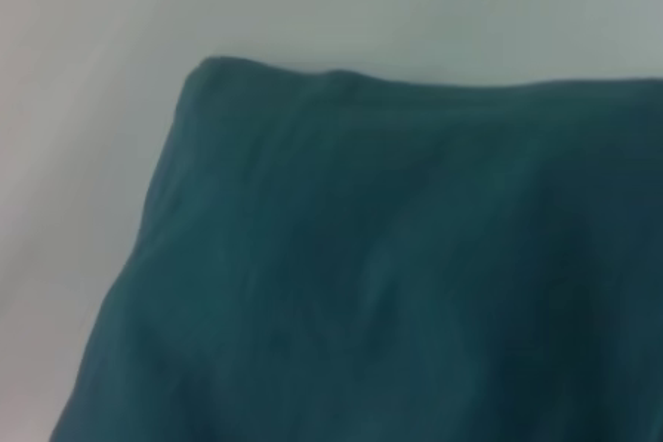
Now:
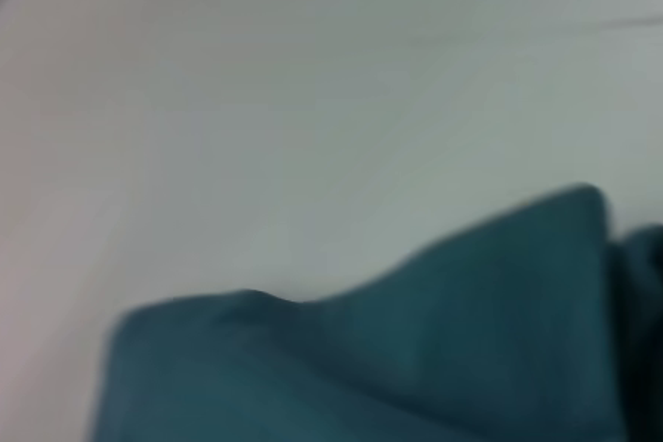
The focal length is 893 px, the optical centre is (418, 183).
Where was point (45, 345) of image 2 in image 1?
[69, 134]
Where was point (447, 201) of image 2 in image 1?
[587, 54]
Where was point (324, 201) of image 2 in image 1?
[424, 21]
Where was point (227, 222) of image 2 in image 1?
[295, 23]
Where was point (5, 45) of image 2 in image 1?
out of view
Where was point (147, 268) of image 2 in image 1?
[194, 62]
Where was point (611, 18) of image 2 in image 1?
out of view
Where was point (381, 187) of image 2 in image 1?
[498, 17]
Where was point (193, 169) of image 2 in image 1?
out of view
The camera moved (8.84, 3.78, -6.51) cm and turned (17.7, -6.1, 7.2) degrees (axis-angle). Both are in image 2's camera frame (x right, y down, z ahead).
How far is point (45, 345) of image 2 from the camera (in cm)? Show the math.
In image 1: (69, 134)
Lens distortion: small
Corrected for the turn = (69, 134) rotated by (-17.7, 6.1, -7.2) degrees = (178, 450)
Shift in x = 178 − 45 = 133 px
Pixels from centre = 178 − 418 = -240 px
Depth = (focal length × move right − pixels from centre × move ahead) / shift = (893 × 8.84 − (-240) × (-6.51)) / 133 = (7894.12 − 1562.4) / 133 = 6331.72 / 133 = 47.6 cm
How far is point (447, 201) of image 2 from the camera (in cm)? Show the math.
In image 1: (587, 54)
Lens distortion: small
Corrected for the turn = (587, 54) rotated by (-17.7, 6.1, -7.2) degrees = (688, 305)
Shift in x = 688 − 447 = 241 px
Pixels from centre = 688 − 418 = 270 px
Depth = (focal length × move right − pixels from centre × move ahead) / shift = (893 × 8.84 − 270 × (-6.51)) / 241 = (7894.12 − (-1757.7)) / 241 = 9651.82 / 241 = 40.0 cm
